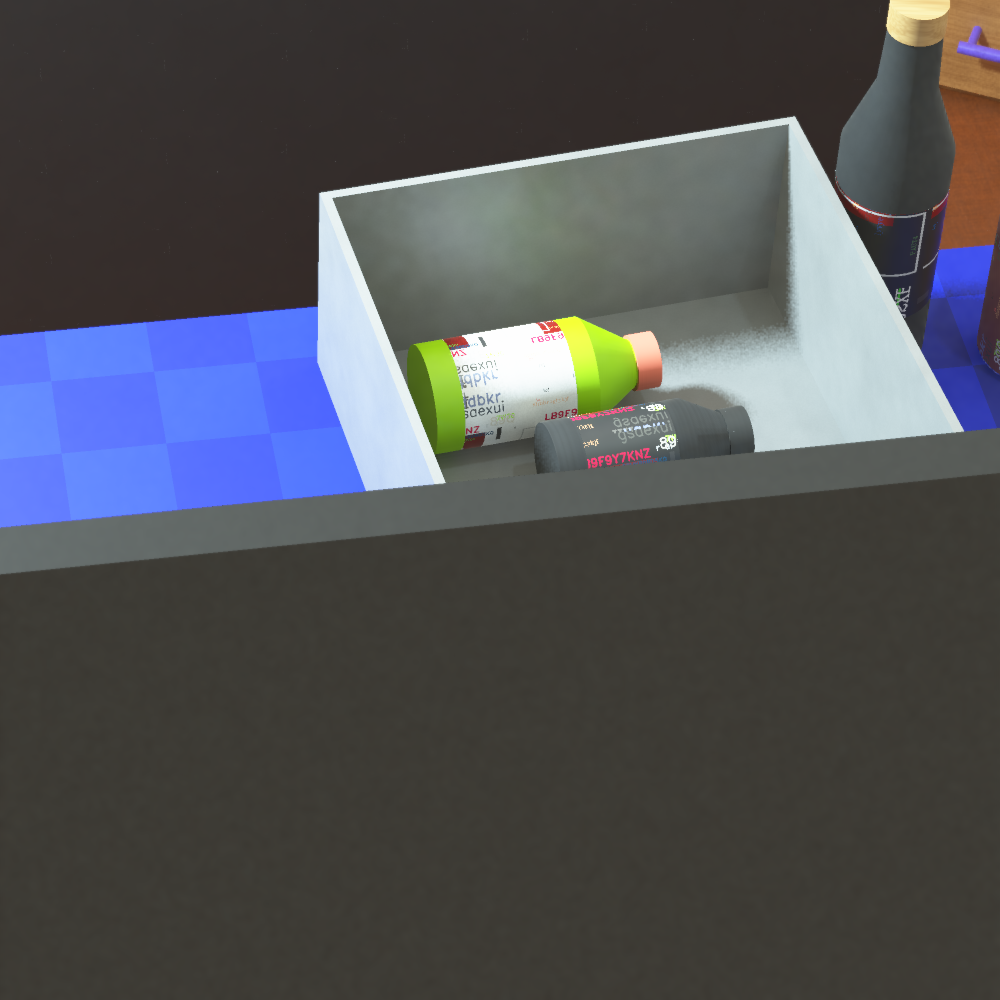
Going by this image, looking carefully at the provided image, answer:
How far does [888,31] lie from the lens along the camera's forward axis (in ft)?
6.201

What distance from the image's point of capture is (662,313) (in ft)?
6.720

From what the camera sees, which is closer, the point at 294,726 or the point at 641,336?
the point at 294,726

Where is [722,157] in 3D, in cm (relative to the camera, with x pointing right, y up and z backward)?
(11.8, 18.1, -198.6)

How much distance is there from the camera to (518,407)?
193.5 cm

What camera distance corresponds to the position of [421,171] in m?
2.459

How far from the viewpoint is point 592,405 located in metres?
1.948

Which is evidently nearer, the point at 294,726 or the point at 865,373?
the point at 294,726

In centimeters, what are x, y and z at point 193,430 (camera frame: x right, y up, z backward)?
(-16.1, 3.7, -197.3)

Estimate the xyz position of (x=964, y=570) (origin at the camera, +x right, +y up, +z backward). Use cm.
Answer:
(15.3, -2.3, -123.6)

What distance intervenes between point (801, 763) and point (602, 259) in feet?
2.477

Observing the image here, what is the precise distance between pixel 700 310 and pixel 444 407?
19.6cm

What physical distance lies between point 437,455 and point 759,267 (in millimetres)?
222

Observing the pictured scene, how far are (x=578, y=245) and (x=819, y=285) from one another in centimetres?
13.0

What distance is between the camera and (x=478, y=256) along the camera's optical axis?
6.514ft

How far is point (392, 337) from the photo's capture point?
2.010 meters

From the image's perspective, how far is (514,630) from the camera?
121.7 centimetres

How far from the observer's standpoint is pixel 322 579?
3.880 feet

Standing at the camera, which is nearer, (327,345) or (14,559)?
(14,559)

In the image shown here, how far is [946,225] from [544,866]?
201.8 cm

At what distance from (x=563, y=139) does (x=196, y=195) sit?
243 mm
